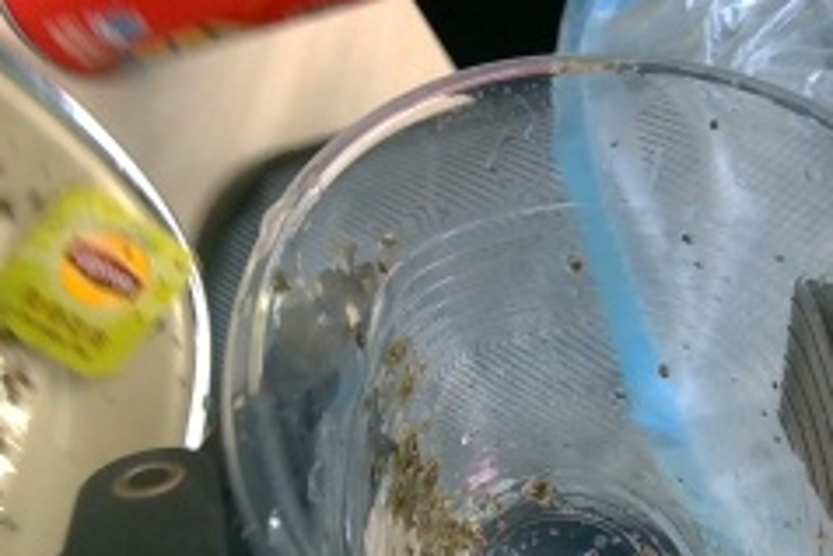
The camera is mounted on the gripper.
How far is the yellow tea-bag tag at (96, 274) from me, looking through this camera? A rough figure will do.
~15 centimetres
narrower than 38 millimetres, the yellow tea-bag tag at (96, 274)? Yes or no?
yes
